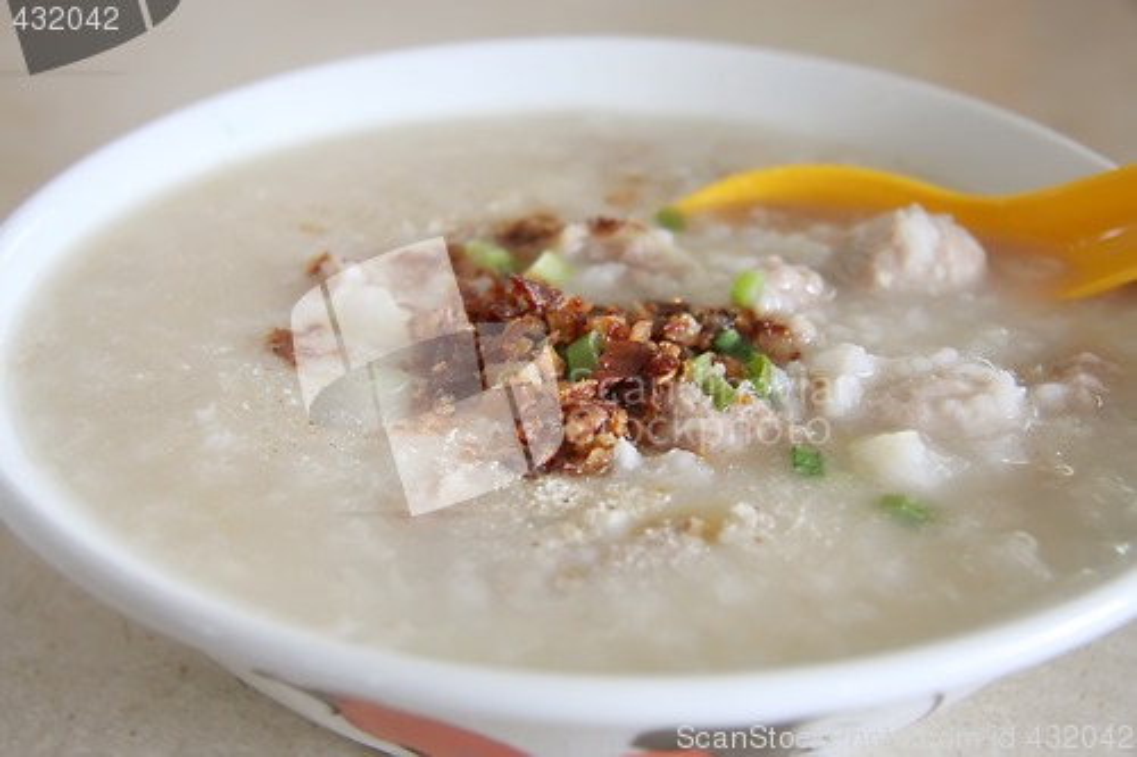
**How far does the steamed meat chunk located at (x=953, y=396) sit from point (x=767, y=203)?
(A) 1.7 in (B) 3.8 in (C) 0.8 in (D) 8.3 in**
B

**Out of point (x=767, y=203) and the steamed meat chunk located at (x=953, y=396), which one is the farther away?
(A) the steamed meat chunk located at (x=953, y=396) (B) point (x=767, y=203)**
B

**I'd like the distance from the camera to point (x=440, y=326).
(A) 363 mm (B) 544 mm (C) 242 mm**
A

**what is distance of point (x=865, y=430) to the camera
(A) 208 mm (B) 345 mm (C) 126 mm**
B

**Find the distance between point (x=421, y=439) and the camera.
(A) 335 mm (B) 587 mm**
A

